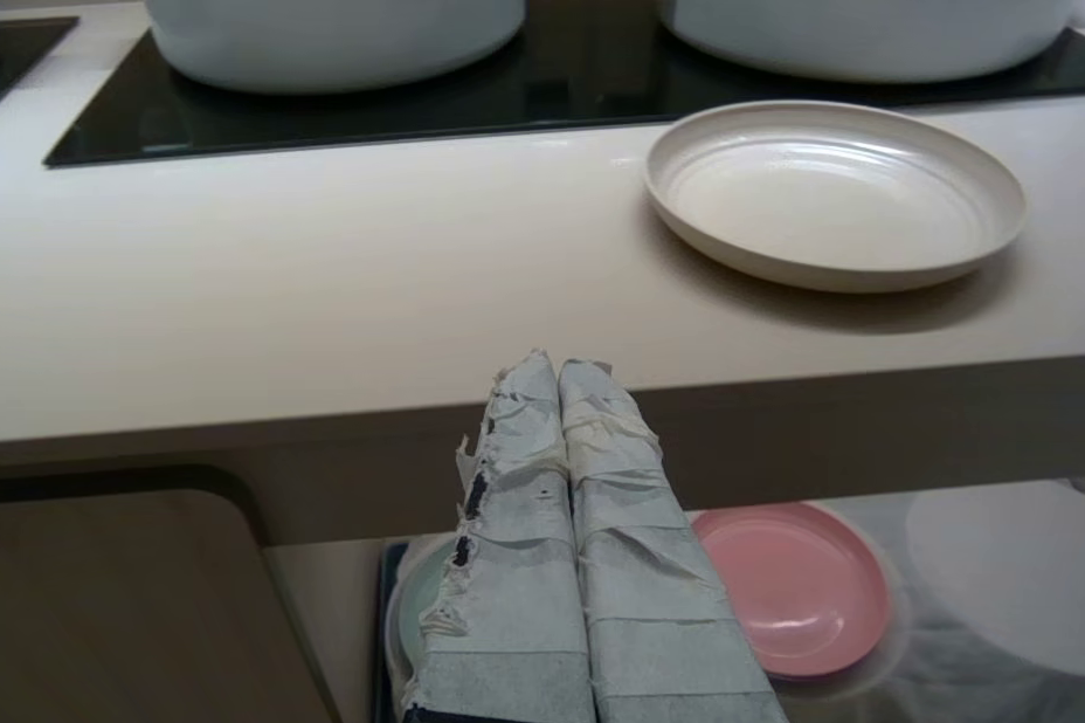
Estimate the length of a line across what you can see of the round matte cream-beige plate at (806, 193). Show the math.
Physical size ≈ 19.2 cm
Opposite edges: (646, 175), (1023, 219)
Size in the image = sqrt((1023 - 646)^2 + (219 - 175)^2) = 380 px
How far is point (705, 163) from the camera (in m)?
0.47
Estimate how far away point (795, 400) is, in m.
0.34
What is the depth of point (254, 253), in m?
0.43
